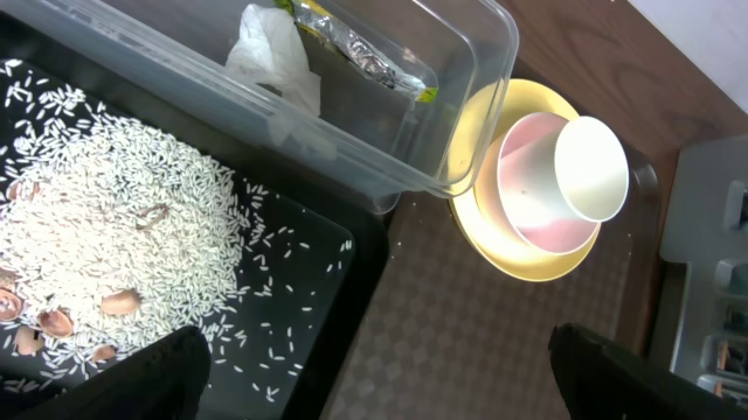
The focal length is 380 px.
The end effector points straight at the green-and-yellow wrapper at (364, 53) after shifting 1 cm left and 6 cm up.
The distance separating the pinkish bowl at (562, 237) from the fingertips is 27 cm.
Before approaching the white tissue at (275, 53), the arm must first move 7 cm left and 6 cm up.
Along the tool axis, the white tissue at (275, 53) sits beyond the tool tip by 20 cm.
The shallow black tray at (339, 291) sits 19 cm from the gripper's fingertips.
Measured from the fingertips, the white cup at (590, 169) is 26 cm away.
The straight-line distance between the gripper tips and the yellow plate at (513, 252) is 27 cm.
